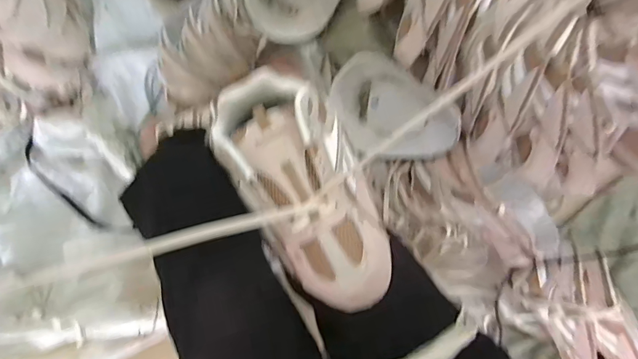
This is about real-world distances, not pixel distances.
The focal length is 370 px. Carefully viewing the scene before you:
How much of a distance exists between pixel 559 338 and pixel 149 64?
3.067 ft

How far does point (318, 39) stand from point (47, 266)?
0.695 m

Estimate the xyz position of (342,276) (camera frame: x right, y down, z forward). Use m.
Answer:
(0.021, 0.090, 0.345)

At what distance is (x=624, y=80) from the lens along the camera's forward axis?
17.78 inches

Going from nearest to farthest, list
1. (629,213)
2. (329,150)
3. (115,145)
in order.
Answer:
(329,150), (115,145), (629,213)

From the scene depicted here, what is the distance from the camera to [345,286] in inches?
13.63

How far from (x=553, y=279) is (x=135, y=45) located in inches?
35.76

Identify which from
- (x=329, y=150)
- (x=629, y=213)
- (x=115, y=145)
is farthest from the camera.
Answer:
(x=629, y=213)

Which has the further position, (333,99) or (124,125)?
(124,125)

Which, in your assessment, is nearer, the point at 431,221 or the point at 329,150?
the point at 329,150

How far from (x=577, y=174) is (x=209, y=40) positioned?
620mm

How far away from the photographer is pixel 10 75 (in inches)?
21.99

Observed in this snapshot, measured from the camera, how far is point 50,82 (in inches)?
23.81

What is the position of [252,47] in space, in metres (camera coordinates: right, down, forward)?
(-0.131, -0.256, 0.726)

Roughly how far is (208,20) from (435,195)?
0.501m

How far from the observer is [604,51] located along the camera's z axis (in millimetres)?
465

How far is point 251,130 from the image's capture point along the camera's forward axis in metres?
0.368

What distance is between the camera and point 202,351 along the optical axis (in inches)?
12.65

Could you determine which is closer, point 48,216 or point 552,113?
point 552,113

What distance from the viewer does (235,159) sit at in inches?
13.68

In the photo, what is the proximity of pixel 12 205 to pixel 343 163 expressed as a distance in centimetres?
70.4

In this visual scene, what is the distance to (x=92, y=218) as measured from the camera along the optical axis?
0.686m

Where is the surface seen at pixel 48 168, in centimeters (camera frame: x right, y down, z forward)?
(-52.5, -2.1, 70.0)
